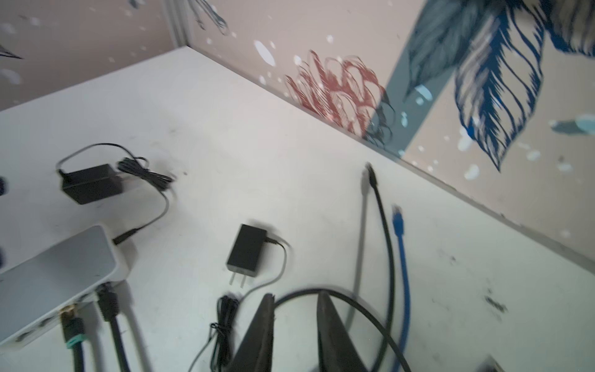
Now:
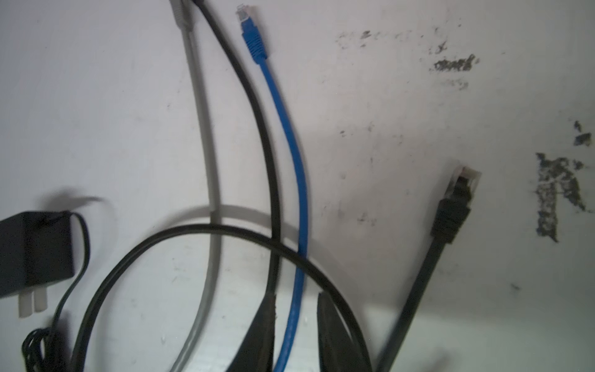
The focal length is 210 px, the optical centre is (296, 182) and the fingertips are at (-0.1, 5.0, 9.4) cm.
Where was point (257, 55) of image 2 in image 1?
[398, 232]
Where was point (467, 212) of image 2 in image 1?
out of view
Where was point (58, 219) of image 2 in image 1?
[270, 242]
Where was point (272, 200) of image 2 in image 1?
[388, 313]
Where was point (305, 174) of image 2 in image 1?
[409, 309]
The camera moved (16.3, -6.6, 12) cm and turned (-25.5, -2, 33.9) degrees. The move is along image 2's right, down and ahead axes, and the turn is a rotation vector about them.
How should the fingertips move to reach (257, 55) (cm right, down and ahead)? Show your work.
Same point in image 1: (398, 232)
Lens distortion: small
With the camera's turn undone = (398, 232) rotated by (25.5, 2, -33.9) degrees = (396, 69)
Shift in x = 396 − 257 = 139 px
Pixels from centre = 396 − 296 = 100 px
Depth = (focal length × move right − pixels from centre × move ahead) / shift = (210 × 16.3 − 100 × 12) / 139 = (3423 − 1200) / 139 = 2223 / 139 = 16.0 cm
Right of the camera ≈ -3.0 cm
Down from the camera ≈ -9.1 cm
From the fingertips = (right, down, depth) − fingertips = (-3.0, -9.1, 16.0) − (-0.1, 5.0, 9.4) = (-2.9, -14.1, 6.6) cm
Would the fingertips close on that exact spot? no
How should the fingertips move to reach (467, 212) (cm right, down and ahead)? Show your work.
Same point in image 1: out of view, so can't triangulate
Depth by eye ≈ 11.7 cm
Right of the camera = (x − centre x) × depth / focal length = (467 − 296) × 11.7 / 210 = 9.5 cm
Down from the camera = (y − centre y) × depth / focal length = (212 − 182) × 11.7 / 210 = 1.7 cm
From the fingertips = (right, down, depth) − fingertips = (9.5, 1.7, 11.7) − (-0.1, 5.0, 9.4) = (9.6, -3.3, 2.3) cm
Would the fingertips close on that exact spot? no
